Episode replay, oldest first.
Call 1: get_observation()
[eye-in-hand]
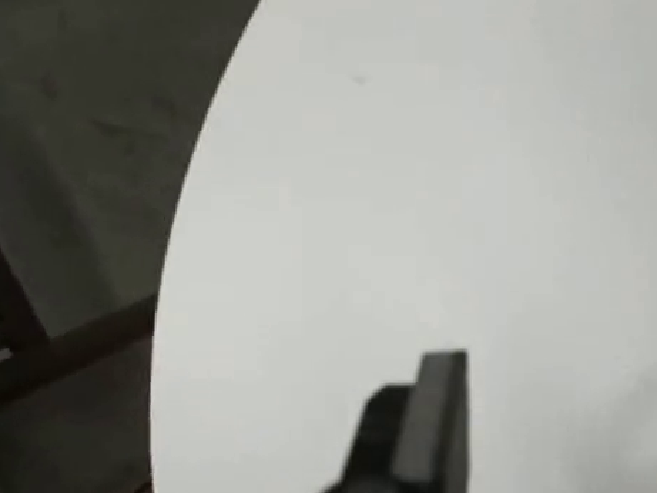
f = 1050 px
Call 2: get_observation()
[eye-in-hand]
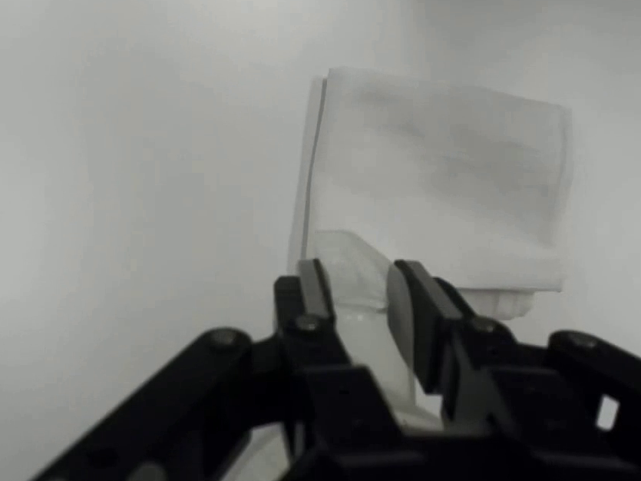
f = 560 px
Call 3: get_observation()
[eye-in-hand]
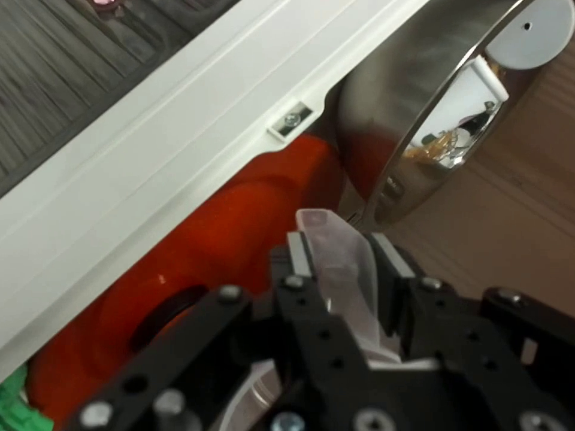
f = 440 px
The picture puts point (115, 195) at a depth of 19.3 cm.
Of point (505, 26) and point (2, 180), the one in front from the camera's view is point (2, 180).
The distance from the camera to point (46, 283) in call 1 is 160.0 cm.
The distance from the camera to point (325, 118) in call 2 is 39.5 cm.
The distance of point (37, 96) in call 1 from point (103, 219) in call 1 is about 18.7 cm.
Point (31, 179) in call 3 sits 20.0 cm from the camera.
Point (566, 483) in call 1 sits 52.1 cm from the camera.
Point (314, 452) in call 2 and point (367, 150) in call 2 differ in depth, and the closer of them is point (314, 452) in call 2.
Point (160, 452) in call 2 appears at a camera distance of 8.9 cm.
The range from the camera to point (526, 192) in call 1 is 50.7 cm.
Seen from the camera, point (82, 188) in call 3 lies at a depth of 19.6 cm.
